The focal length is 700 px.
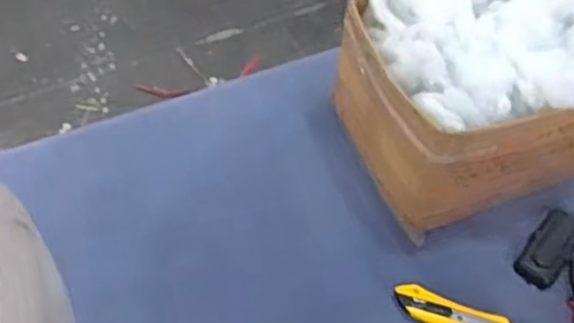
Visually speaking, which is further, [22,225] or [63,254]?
[63,254]

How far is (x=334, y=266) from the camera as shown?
0.83 meters

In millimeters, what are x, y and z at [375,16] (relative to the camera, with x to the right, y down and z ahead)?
(104, -169, 842)

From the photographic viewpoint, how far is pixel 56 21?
86.68 inches

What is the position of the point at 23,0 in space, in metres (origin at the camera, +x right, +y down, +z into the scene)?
(-0.828, -0.502, 2.247)

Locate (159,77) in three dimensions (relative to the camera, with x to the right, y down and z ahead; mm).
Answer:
(-374, -244, 2088)

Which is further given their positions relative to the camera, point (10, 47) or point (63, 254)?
point (10, 47)

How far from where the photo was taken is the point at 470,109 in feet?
2.53

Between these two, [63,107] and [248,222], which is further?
[63,107]

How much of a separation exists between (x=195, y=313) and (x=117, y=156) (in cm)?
26.3

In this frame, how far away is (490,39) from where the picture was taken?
0.80 m

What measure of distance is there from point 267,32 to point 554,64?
1.46 m

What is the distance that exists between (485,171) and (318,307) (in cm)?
24.5

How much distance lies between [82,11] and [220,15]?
0.44 m

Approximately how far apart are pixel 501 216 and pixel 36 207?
1.908 feet

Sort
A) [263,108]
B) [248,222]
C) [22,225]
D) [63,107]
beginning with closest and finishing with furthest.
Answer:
[22,225] → [248,222] → [263,108] → [63,107]

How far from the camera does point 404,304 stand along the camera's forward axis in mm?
813

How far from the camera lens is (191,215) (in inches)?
33.97

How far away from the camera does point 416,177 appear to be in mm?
798

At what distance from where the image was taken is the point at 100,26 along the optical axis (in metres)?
2.18

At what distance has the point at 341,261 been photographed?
32.83 inches

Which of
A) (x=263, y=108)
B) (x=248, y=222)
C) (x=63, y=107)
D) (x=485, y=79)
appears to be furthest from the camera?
(x=63, y=107)

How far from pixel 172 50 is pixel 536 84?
59.50 inches
